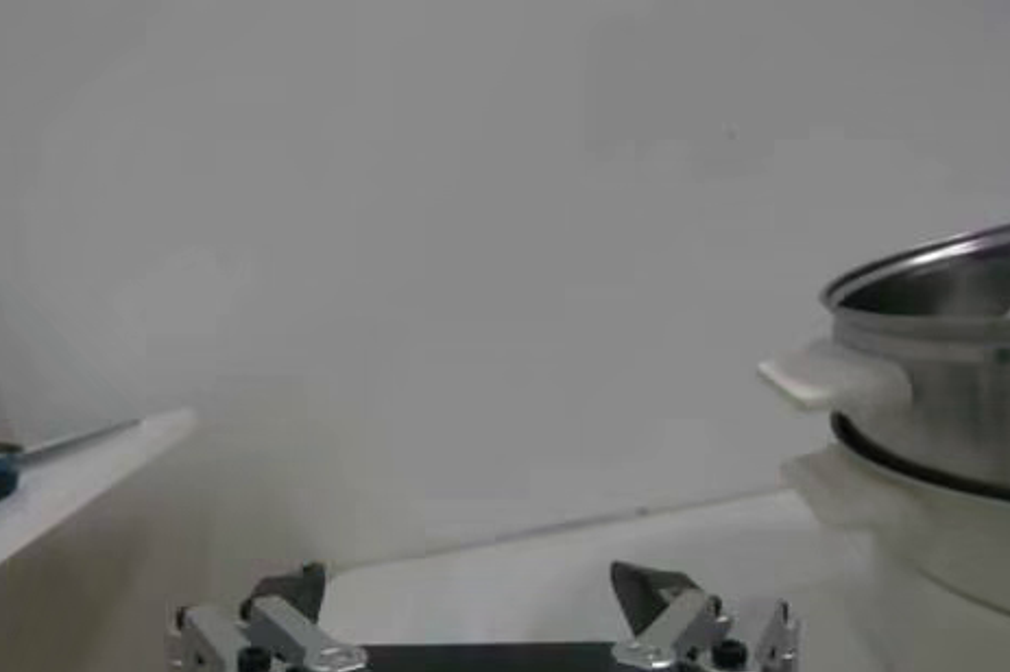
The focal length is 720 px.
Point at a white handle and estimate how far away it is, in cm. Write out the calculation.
Pixel: (830, 378)
Edge pixels: (759, 370), (907, 382)
Size in pixels = sqrt((907 - 759)**2 + (382 - 370)**2) = 148 px
Real size ~ 7.2 cm
Depth = focal length * real size / size in pixels = 720 * 7.2 / 148 = 35.0 cm
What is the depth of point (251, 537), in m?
0.757
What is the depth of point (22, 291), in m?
0.721
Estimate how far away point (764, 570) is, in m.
0.542
